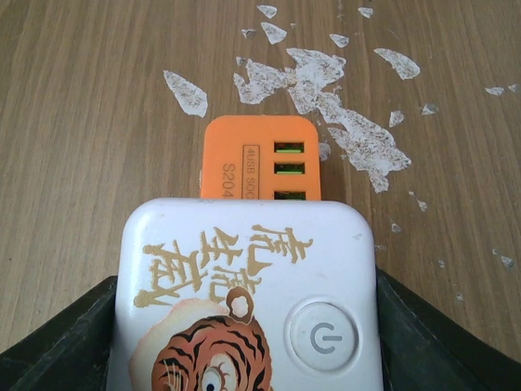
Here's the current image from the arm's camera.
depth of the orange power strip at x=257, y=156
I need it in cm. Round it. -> About 15 cm from the camera.
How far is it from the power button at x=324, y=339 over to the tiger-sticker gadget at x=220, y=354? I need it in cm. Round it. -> About 2 cm.
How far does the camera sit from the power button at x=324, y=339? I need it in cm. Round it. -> Roughly 7 cm.
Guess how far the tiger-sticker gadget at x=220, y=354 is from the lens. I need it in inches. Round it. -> The tiger-sticker gadget at x=220, y=354 sits about 3 in away.
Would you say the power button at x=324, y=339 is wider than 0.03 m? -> no
